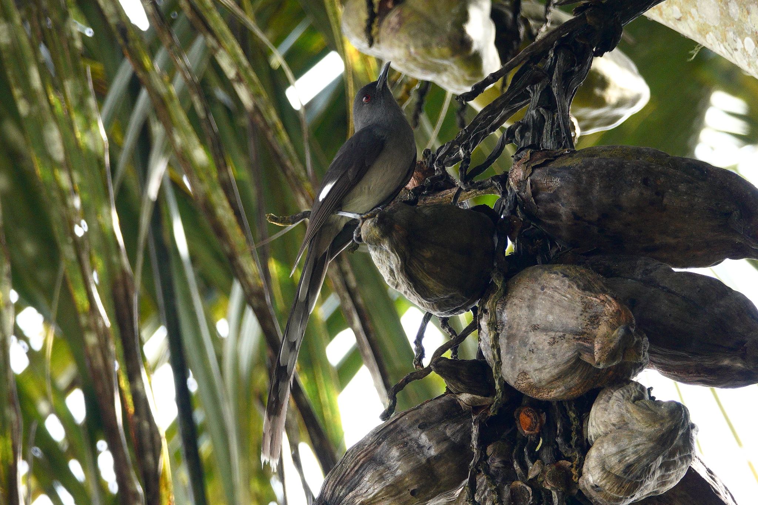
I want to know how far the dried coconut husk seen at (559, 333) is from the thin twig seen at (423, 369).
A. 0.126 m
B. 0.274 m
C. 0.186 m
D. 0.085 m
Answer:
A
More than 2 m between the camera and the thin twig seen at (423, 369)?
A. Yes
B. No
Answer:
B
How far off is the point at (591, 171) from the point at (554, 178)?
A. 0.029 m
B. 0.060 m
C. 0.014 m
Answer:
A
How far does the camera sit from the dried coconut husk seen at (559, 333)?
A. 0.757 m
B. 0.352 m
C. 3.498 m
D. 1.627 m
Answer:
A
